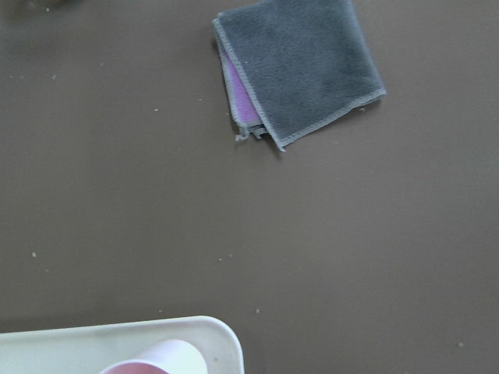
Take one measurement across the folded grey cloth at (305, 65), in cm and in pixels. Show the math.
Real span ~ 12.9 cm
Endpoints: (225, 89), (367, 48)
Span in pixels = sqrt((367 - 225)**2 + (89 - 48)**2) = 148 px
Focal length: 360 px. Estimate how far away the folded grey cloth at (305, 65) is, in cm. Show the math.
Depth = focal length * real span / span in pixels = 360 * 12.9 / 148 = 31.4 cm
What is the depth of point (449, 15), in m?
0.324
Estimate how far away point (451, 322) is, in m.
0.290
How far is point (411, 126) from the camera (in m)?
0.314
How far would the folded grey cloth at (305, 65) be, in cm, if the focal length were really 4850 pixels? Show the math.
Depth = focal length * real span / span in pixels = 4850 * 12.9 / 148 = 422.7 cm
